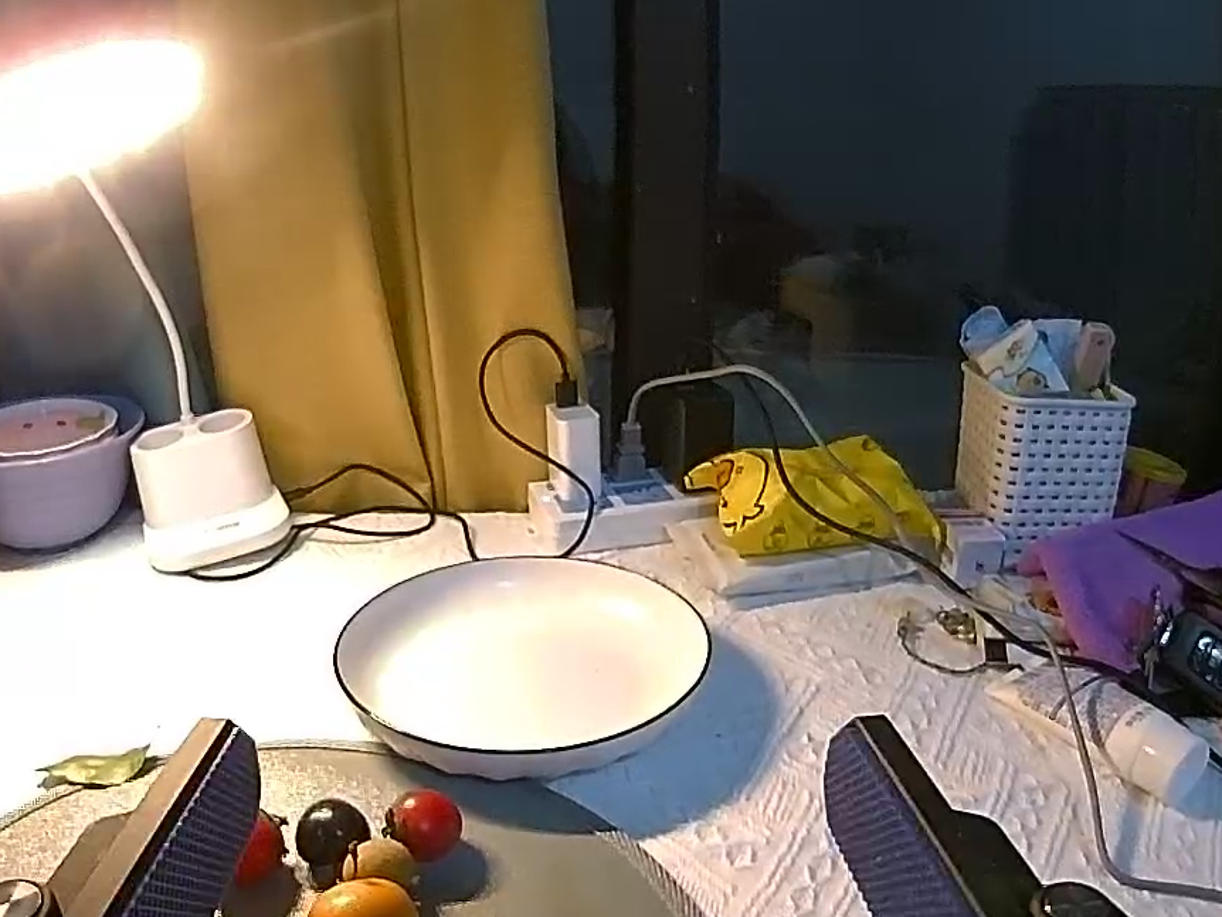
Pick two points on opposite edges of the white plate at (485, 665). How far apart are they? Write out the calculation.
Actual span ≈ 17.6 cm
Edge pixels: (335, 667), (706, 667)
Apparent span = 706 - 335 = 371 px
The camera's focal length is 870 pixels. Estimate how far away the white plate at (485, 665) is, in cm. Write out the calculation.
Distance from the camera = focal length · actual span / apparent span = 870 · 17.6 / 371 = 41.3 cm
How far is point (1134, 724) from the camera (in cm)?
30.6
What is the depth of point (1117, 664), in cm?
35.0
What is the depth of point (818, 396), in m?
0.70
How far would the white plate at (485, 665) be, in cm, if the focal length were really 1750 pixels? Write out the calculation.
Distance from the camera = focal length · actual span / apparent span = 1750 · 17.6 / 371 = 83.0 cm
